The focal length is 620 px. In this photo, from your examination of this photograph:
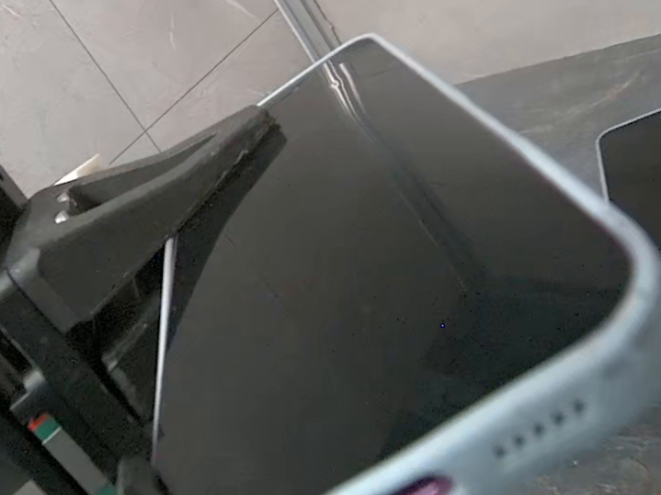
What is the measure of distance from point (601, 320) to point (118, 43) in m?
0.72

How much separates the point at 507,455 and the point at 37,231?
0.12m

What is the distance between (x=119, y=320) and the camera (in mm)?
153

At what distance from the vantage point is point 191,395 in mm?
101

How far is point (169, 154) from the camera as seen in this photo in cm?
17.7

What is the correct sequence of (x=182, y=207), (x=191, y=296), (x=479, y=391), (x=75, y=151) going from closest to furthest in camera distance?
(x=479, y=391), (x=191, y=296), (x=182, y=207), (x=75, y=151)

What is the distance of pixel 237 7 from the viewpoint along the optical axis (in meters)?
0.79

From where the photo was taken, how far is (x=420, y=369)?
7.7 centimetres

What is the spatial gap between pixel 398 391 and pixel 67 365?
9.3cm

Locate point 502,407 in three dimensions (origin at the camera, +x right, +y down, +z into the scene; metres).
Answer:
(0.016, 0.014, 0.067)

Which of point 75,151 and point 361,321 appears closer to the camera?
point 361,321

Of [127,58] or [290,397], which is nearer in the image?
[290,397]

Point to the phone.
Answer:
(340, 286)

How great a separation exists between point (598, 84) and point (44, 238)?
0.54 metres

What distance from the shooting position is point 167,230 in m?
0.15

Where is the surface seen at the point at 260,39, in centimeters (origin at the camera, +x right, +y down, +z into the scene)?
(-9.9, -26.7, 80.9)

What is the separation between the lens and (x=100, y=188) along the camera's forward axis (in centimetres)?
17.8

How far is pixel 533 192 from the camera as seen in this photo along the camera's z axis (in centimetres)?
8.9
